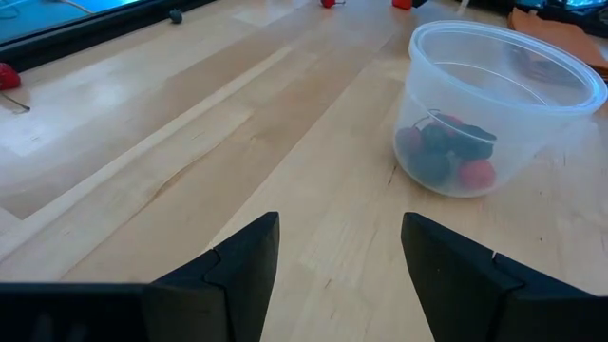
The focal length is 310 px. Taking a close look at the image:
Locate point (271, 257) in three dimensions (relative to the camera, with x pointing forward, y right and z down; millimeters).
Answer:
(91, -10, 25)

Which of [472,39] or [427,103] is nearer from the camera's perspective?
[427,103]

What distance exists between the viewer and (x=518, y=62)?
0.731ft

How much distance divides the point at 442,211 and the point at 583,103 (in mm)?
100

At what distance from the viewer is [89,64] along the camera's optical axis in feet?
0.964

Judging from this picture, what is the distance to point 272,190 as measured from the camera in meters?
0.210

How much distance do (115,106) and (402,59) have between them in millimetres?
322

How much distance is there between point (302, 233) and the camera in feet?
0.622

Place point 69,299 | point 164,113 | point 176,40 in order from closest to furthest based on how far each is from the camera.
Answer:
point 69,299, point 164,113, point 176,40

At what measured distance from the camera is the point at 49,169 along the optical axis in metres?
0.198

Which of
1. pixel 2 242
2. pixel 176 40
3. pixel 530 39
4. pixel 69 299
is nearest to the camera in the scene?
pixel 69 299

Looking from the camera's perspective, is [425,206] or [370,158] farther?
[370,158]

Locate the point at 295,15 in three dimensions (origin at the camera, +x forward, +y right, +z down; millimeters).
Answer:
(451, -16, -234)

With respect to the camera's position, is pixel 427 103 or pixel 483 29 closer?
pixel 427 103

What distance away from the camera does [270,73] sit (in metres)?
0.321

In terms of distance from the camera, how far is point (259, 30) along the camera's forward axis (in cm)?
39.6

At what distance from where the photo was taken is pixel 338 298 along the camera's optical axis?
0.537 ft

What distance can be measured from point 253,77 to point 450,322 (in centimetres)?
28.7

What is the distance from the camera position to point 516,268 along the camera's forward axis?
0.065m

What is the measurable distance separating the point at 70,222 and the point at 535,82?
0.315m

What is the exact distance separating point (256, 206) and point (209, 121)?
0.098 metres

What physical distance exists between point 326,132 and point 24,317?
0.780 feet

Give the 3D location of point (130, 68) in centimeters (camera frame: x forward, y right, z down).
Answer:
(29.6, -17.1, -10.3)
